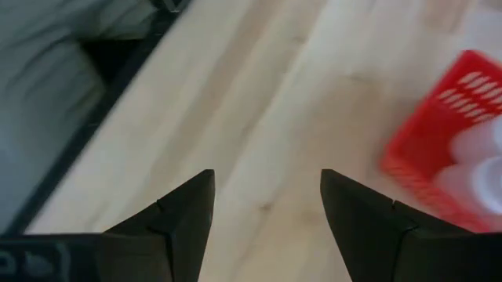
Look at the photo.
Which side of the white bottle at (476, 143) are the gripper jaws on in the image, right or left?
left
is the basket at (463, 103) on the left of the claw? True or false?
false
